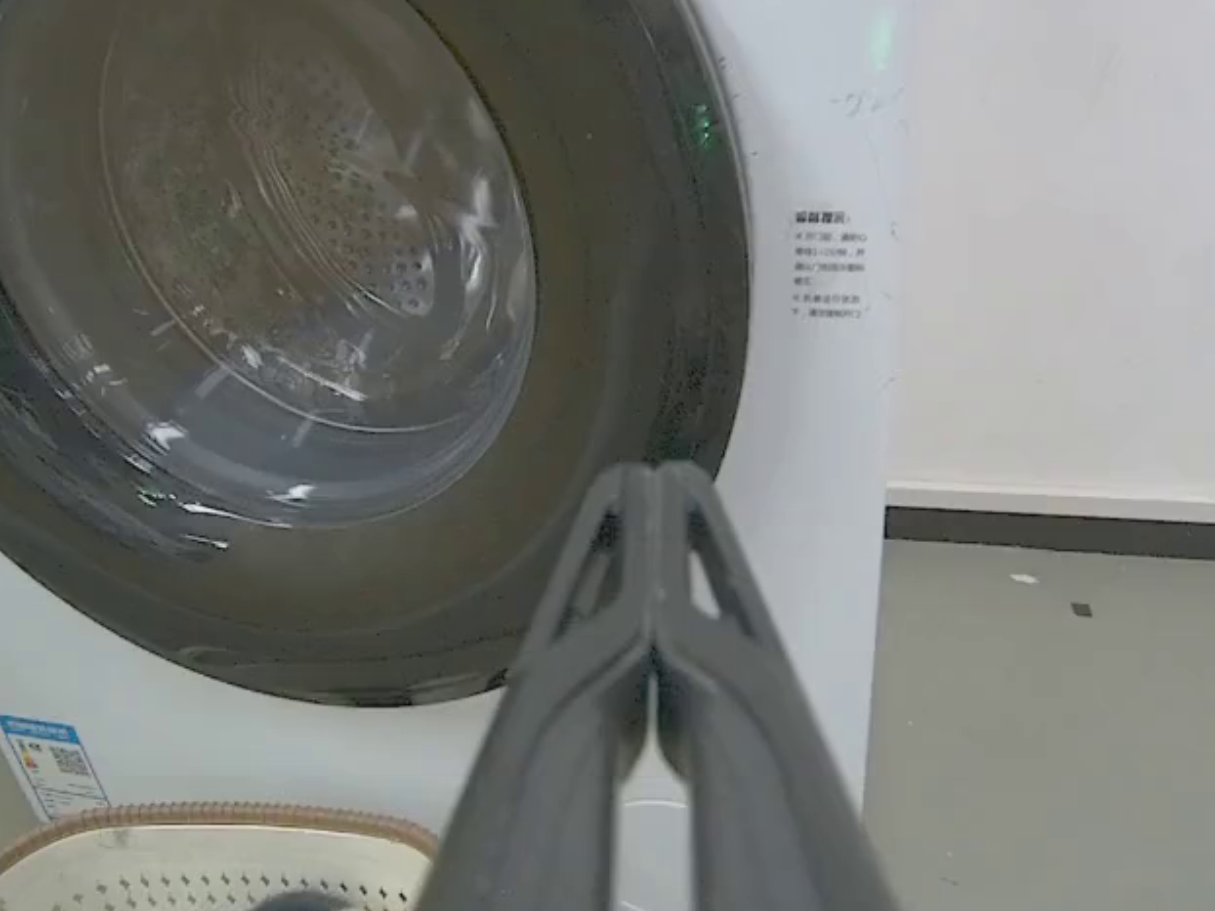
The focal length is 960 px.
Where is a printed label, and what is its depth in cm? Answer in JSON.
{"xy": [827, 245], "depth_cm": 40.7}
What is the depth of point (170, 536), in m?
0.530
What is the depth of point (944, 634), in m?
0.952
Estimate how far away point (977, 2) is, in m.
0.808
